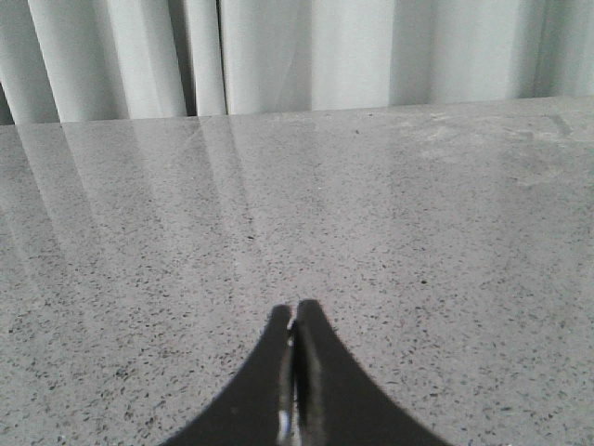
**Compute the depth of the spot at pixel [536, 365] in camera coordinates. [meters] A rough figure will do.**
It's roughly 0.21 meters from the lens.

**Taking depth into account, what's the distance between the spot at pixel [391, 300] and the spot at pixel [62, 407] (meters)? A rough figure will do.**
That's roughly 0.17 meters.

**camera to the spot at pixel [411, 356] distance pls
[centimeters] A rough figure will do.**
Maybe 22 centimeters.

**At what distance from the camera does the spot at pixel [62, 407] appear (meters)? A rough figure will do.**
The spot at pixel [62, 407] sits about 0.20 meters away.

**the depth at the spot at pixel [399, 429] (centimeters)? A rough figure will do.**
Roughly 6 centimeters from the viewpoint.

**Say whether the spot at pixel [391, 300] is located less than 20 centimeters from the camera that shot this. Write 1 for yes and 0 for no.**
0

